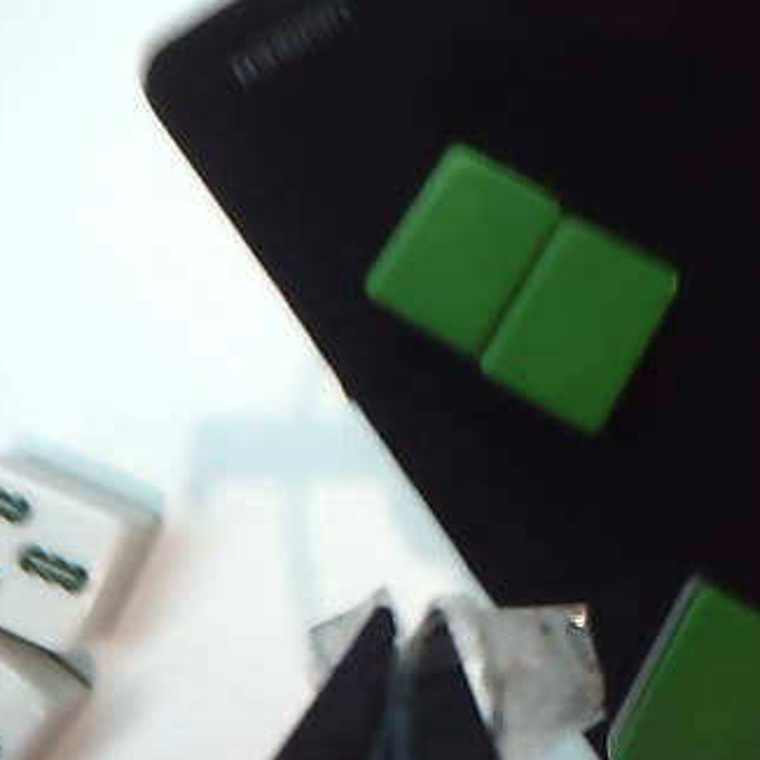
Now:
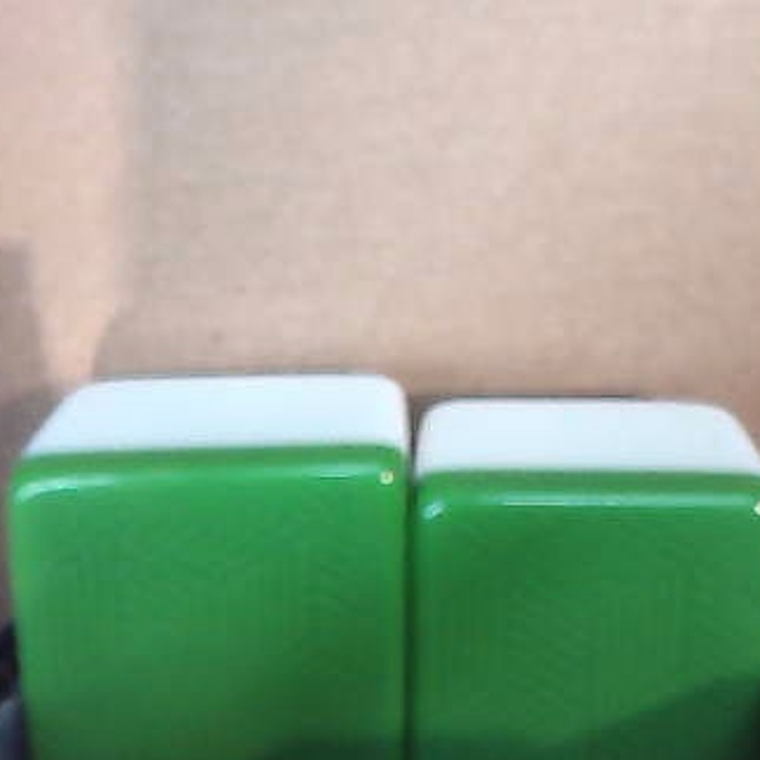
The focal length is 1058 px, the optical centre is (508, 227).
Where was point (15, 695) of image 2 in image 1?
on the gripper
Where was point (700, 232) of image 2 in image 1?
out of view
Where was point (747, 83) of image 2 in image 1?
out of view
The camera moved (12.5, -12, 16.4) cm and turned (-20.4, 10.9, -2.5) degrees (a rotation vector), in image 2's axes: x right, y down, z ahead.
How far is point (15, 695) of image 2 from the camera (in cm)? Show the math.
Same point in image 1: it moves with the camera, so can't triangulate
Depth by eye ~ 8.6 cm
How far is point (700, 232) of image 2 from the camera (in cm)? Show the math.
Same point in image 1: out of view, so can't triangulate
Depth by eye ~ 11.5 cm
